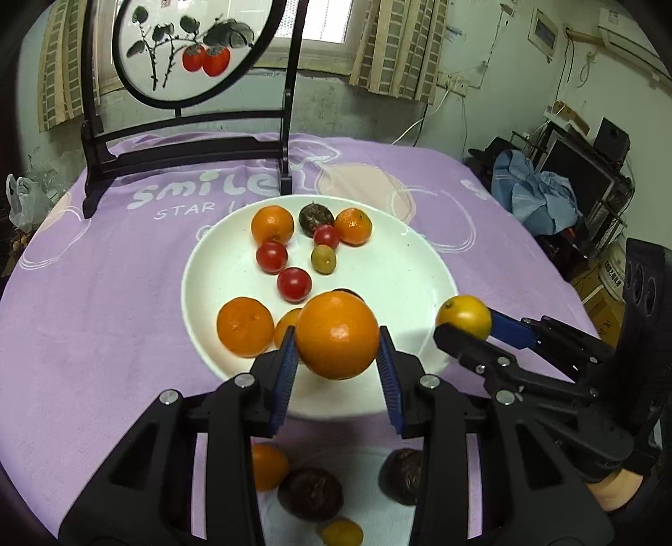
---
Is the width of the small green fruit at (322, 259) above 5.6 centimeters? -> No.
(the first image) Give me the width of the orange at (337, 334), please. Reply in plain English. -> Close to 3.4 centimeters.
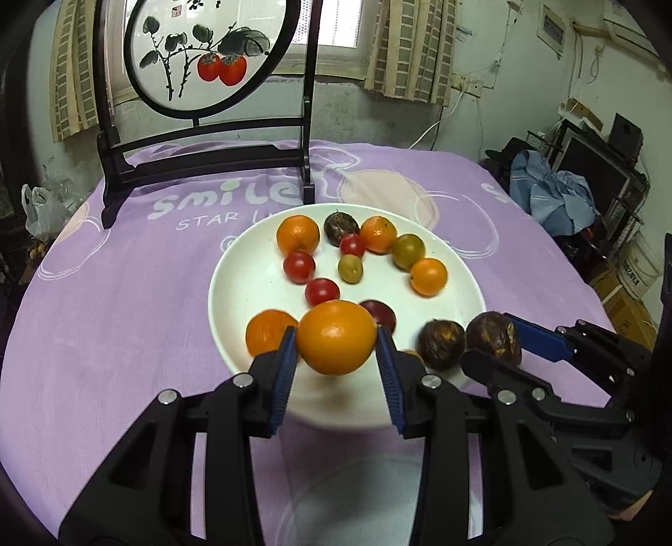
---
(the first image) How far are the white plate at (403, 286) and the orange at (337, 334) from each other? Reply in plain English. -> Just about 18.6 centimeters.
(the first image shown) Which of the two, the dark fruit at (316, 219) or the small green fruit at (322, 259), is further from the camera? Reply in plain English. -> The dark fruit, I'd say.
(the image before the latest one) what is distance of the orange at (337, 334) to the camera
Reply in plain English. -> The camera is 9.1 centimeters from the orange at (337, 334).
